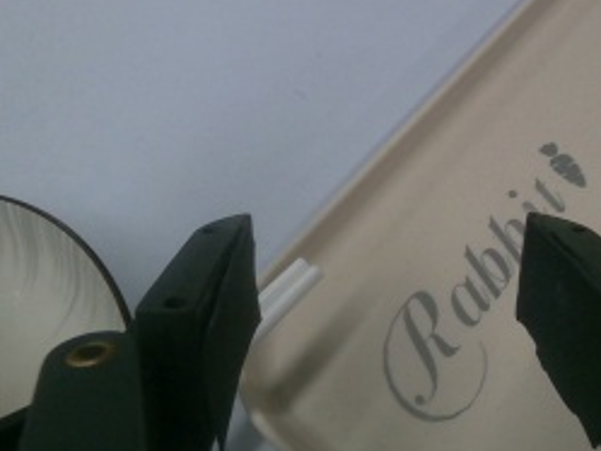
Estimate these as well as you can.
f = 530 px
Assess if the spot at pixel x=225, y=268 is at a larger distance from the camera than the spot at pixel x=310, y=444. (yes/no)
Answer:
No.
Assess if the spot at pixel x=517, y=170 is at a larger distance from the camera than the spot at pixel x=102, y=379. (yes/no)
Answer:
Yes.
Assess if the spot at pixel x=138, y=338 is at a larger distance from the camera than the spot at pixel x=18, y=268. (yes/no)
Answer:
No.
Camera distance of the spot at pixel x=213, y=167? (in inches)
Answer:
7.8 inches.
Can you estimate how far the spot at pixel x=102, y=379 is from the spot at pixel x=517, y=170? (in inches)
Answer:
5.9 inches.
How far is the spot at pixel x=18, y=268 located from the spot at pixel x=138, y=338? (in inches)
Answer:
4.8 inches.
